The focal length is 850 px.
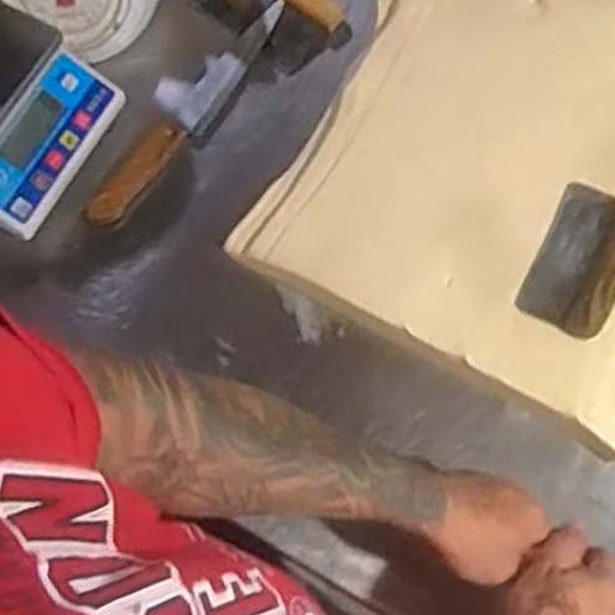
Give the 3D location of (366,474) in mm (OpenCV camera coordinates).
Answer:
(39, 110, 566)

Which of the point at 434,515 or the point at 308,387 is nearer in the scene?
the point at 434,515

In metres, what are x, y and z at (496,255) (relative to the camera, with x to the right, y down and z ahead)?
(0.171, -0.047, 0.779)

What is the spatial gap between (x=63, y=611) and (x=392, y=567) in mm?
440

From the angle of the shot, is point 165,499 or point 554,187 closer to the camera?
point 165,499

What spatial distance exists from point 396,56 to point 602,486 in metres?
0.448

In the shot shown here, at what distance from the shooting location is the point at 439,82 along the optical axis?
0.841 meters

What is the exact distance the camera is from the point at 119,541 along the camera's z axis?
0.424 m

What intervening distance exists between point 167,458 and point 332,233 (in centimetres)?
35.7

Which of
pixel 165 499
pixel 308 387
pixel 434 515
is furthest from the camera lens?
pixel 308 387

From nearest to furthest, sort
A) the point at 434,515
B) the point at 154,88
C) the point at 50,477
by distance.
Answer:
the point at 50,477 → the point at 434,515 → the point at 154,88

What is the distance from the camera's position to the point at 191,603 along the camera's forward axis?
400 mm

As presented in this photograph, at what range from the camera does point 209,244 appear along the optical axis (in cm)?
79.3

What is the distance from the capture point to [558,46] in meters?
0.865

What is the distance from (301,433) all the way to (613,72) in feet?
1.760

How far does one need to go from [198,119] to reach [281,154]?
92 millimetres

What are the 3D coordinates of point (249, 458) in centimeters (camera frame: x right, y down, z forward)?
(-3.5, 8.9, 50.6)

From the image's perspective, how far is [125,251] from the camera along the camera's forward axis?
31.29 inches

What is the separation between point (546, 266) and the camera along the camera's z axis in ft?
2.537

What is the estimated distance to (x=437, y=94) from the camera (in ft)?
2.734

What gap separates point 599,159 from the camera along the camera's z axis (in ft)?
2.675

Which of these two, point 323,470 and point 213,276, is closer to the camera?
point 323,470

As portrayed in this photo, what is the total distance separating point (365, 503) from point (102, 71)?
0.541 meters
